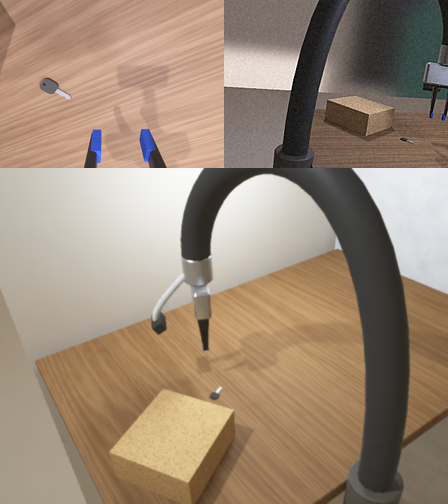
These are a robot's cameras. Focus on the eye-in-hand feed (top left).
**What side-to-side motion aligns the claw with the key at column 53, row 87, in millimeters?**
79 mm to the left

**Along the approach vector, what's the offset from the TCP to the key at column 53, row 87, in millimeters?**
78 mm

